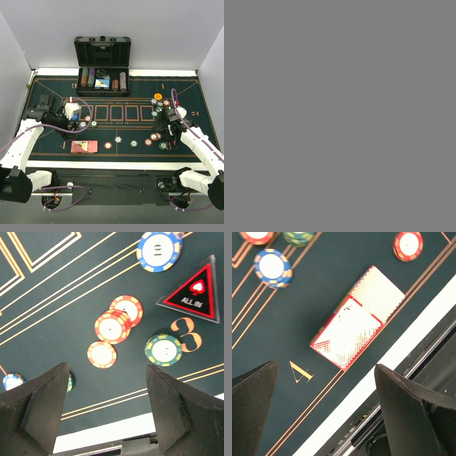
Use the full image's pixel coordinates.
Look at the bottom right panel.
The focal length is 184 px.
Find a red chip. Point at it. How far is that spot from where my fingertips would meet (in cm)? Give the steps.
Where the fingertips would meet: at (325, 367), depth ~ 14.9 cm
Red chip: at (408, 245), depth ~ 25.1 cm
Ahead = object depth - fingertip depth = 25.1 - 14.9 = 10.2 cm
Right of the fingertips ~ 11.1 cm
Down from the fingertips ~ -15.6 cm
Distance = sqrt(ahead**2 + right**2 + down**2) = sqrt(10.2**2 + 11.1**2 + (-15.6)**2) = 21.7 cm
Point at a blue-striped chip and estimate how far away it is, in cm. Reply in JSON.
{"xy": [272, 268], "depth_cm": 22.3}
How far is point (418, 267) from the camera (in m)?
0.268
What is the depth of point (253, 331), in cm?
26.3
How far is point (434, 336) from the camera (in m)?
0.305
